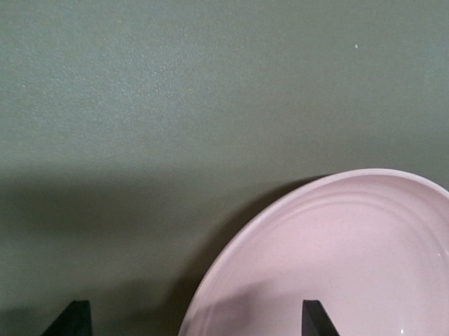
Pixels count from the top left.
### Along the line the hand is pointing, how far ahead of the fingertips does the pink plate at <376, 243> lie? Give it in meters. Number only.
0.041

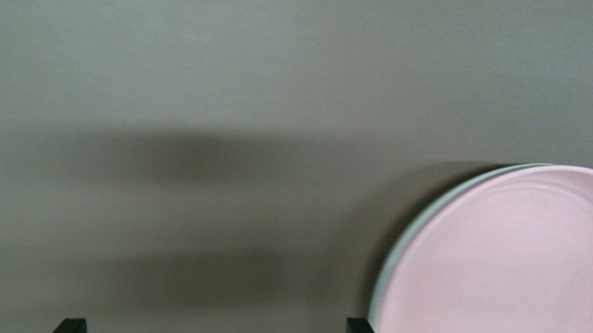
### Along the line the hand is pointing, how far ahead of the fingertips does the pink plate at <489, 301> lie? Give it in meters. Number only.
0.132

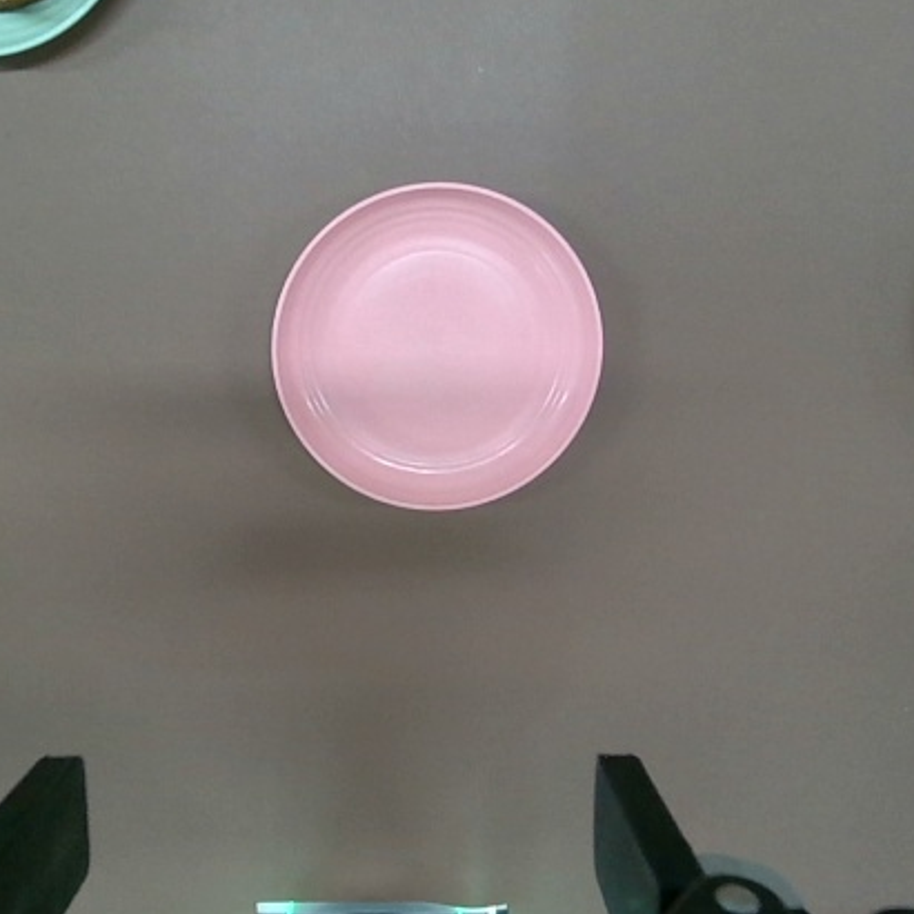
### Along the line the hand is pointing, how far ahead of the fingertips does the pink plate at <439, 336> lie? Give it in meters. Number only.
0.384

